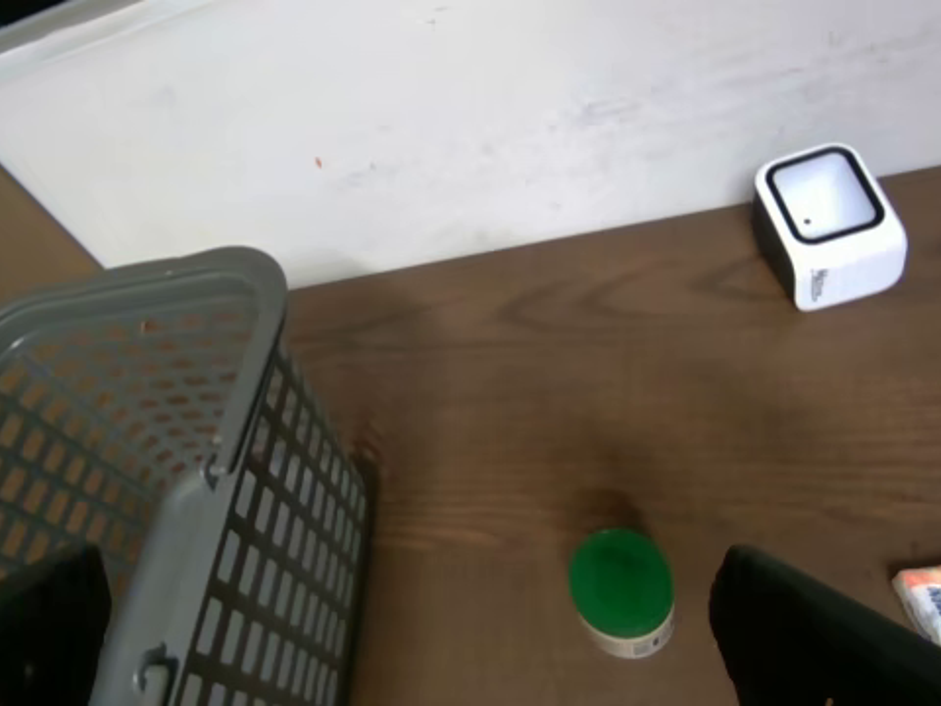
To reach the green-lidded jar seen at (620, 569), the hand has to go right.
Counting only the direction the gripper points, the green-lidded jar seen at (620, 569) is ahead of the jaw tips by 24.2 cm.
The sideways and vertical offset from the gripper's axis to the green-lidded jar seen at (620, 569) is 14.2 cm to the right and 23.8 cm down.
